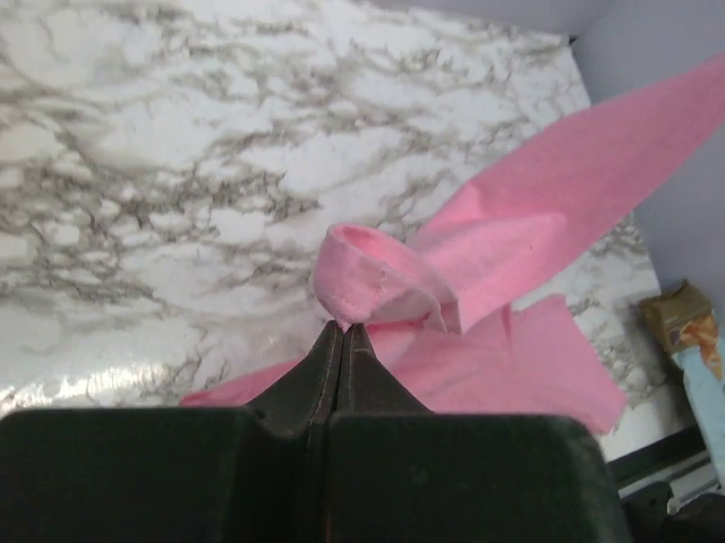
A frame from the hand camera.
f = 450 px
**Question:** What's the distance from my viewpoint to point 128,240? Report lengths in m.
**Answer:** about 0.42 m

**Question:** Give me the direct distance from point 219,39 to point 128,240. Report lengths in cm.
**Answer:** about 28 cm

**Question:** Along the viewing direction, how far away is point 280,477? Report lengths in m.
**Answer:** about 0.05 m

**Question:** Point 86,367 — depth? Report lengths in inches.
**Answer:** about 15 in

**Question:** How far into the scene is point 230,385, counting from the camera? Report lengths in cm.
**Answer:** about 42 cm

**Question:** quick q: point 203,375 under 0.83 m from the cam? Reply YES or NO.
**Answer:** YES

